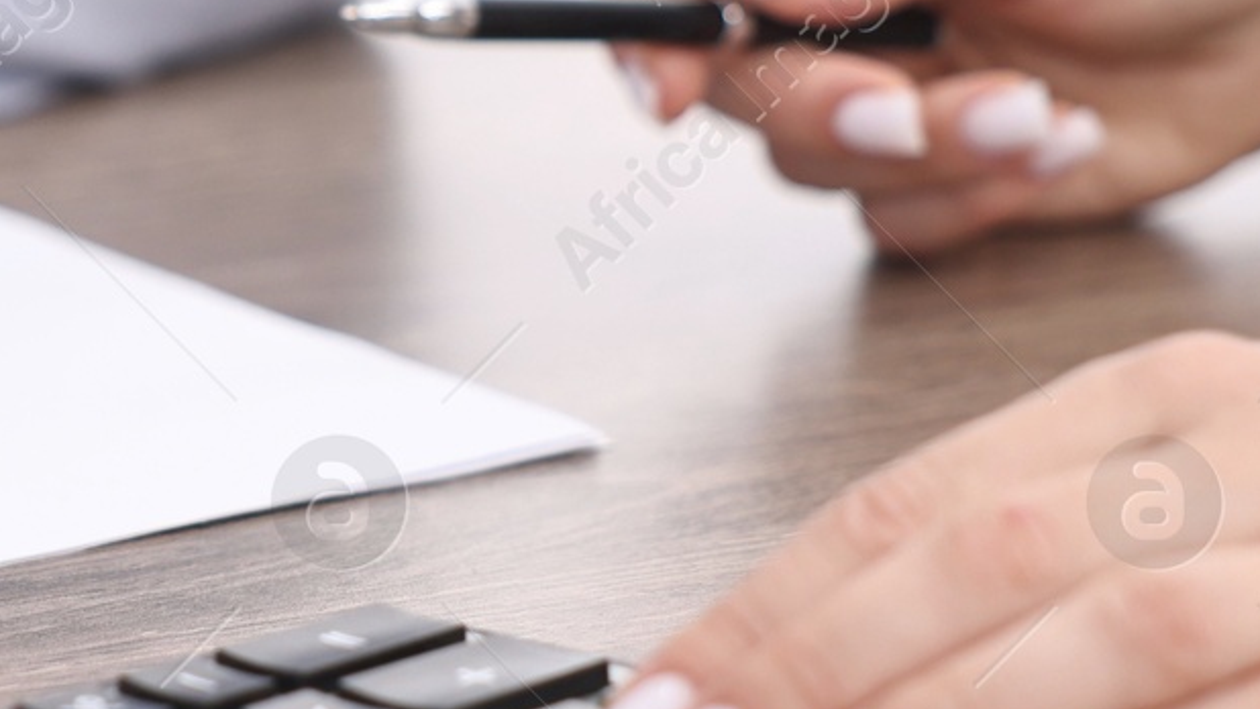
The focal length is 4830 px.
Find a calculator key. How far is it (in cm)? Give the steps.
Position in the image: (480, 679)
Edges: (341, 689), (610, 667)
Size in pixels = √((610 − 341)² + (689 − 667)²) = 270 px
Physical size ≈ 2.9 cm
Distance from the camera = focal length × physical size ÷ size in pixels = 4830 × 2.9 ÷ 270 = 51.9 cm
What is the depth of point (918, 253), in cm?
77.1
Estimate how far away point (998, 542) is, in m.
0.517
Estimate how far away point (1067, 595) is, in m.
0.516
